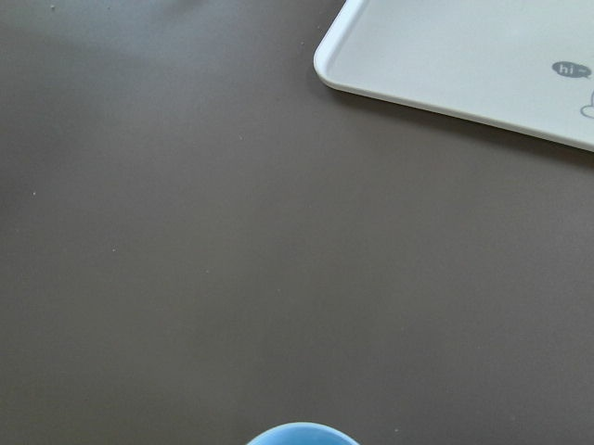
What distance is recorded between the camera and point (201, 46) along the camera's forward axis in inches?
17.21

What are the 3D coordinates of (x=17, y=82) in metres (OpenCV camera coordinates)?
(-0.307, -0.152, 0.466)

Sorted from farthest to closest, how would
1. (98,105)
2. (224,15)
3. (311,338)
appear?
(224,15), (98,105), (311,338)

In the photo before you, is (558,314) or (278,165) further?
(278,165)

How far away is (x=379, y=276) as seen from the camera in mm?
295

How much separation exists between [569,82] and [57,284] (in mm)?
434

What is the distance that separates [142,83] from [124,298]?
0.731ft

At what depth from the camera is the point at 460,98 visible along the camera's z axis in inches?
13.72

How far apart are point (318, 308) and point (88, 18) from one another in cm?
44.2

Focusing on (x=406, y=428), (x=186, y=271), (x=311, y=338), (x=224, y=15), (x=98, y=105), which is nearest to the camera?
(x=406, y=428)

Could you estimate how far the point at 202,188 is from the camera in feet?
1.167

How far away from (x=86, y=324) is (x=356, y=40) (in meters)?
0.334

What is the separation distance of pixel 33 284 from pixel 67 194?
83mm

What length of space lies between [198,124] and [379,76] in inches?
6.56

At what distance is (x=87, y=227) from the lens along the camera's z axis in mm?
358

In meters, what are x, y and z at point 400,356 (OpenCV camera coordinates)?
(0.064, 0.085, 0.269)

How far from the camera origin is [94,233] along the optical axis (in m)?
0.354

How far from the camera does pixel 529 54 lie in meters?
0.357

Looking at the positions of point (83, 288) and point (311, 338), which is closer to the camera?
point (311, 338)

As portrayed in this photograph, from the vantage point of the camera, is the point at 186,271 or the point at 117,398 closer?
the point at 117,398

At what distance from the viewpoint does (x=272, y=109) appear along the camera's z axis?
1.252 ft

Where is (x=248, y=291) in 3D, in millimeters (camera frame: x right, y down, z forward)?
(-36, 50, 307)

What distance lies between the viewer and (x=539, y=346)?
25.7 cm
